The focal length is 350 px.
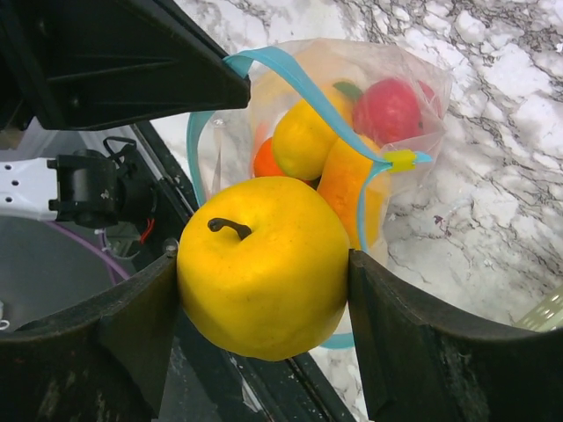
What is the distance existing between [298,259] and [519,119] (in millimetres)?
331

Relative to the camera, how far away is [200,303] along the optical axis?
4.82 inches

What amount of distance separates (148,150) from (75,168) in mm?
152

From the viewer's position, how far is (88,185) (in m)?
0.39

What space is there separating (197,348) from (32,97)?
406 millimetres

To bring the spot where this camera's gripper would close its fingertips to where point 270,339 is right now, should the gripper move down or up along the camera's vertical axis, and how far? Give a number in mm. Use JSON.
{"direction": "down", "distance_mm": 25}

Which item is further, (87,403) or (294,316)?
(294,316)

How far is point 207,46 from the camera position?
146 mm

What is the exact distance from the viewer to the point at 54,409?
0.06 m

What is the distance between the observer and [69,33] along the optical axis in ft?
0.41

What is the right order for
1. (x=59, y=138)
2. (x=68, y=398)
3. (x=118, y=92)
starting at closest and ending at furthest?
(x=68, y=398) → (x=118, y=92) → (x=59, y=138)

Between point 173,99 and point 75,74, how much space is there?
38 mm

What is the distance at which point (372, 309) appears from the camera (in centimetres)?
10.1

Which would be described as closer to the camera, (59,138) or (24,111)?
(24,111)

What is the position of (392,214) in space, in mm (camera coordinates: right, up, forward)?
(119, -1, 378)

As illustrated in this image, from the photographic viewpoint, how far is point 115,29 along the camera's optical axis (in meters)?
0.13

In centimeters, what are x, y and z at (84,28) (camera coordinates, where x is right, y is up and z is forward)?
(-7.4, 6.9, 12.6)

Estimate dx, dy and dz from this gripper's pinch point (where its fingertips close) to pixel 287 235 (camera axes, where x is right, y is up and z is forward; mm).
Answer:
(7, 12, -25)

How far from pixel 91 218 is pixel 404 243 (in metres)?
0.36

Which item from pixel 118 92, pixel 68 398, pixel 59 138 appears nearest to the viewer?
pixel 68 398

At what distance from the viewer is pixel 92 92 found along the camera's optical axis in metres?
0.14

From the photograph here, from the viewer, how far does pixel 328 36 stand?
0.42 meters

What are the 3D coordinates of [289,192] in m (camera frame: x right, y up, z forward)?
(0.002, 0.009, 0.138)

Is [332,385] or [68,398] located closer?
[68,398]

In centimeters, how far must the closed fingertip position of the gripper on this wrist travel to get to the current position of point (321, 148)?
15.0

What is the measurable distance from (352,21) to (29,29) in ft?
1.25

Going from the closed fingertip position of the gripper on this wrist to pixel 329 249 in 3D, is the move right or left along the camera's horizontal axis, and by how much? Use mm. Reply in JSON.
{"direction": "right", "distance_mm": 22}
